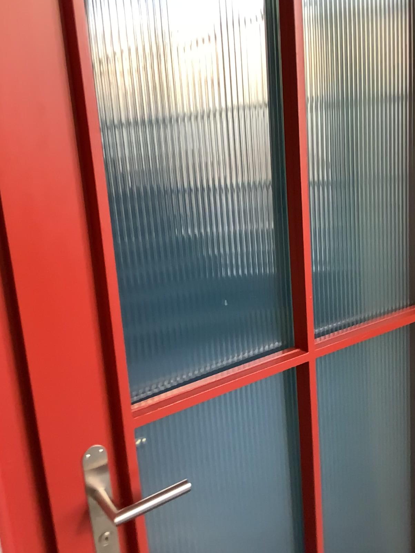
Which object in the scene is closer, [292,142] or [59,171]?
[59,171]

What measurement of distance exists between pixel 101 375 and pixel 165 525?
13.8 inches

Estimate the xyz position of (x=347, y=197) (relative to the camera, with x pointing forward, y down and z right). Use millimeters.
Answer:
(1579, -229, 402)

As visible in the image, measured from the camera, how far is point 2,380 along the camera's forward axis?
2.58ft

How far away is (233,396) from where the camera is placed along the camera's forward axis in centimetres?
102

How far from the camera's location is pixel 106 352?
83cm

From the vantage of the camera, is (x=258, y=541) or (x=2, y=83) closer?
(x=2, y=83)

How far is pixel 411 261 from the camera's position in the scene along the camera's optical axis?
1.28 meters

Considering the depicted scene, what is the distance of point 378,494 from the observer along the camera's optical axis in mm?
1754

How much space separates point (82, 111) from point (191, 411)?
530 mm

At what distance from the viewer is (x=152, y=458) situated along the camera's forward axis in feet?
3.10

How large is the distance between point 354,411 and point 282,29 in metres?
1.17

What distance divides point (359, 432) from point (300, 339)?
800 mm

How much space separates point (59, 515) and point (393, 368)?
3.57ft

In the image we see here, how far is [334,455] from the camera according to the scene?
172cm

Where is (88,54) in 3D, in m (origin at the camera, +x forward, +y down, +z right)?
(0.73, -0.30, -0.16)

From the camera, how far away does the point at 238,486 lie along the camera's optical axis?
107 centimetres

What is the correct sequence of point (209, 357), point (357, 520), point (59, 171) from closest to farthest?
point (59, 171), point (357, 520), point (209, 357)

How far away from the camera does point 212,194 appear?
3.52 meters

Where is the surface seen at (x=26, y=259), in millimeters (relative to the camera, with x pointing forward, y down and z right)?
(748, -24, -246)

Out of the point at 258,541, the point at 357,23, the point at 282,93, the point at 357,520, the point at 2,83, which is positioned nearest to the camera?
the point at 2,83

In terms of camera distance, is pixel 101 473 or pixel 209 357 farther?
pixel 209 357

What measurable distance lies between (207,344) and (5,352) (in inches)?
89.7
